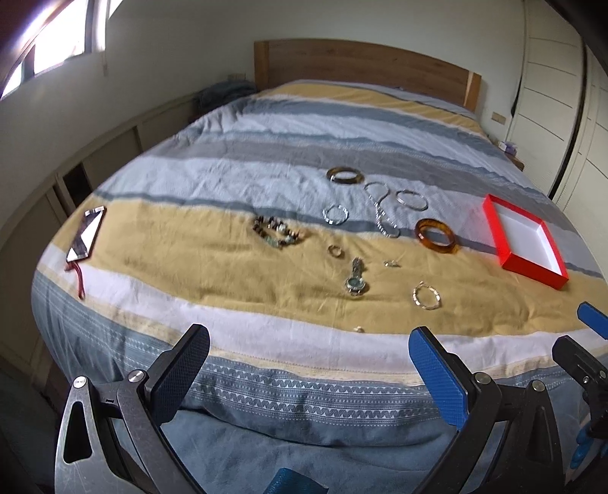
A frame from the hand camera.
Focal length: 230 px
farther target (the point at 336,363, the point at 303,300) - The point at 303,300
range to the point at 245,315 - 25cm
camera-to-point at 445,272 distance - 30cm
line length the point at 184,423 to the point at 445,272 - 37cm
line length the point at 336,363 to the point at 303,300 - 9cm
the point at 156,154 depth - 55cm
the point at 184,423 distance to camera - 16cm
the point at 145,122 depth - 103cm
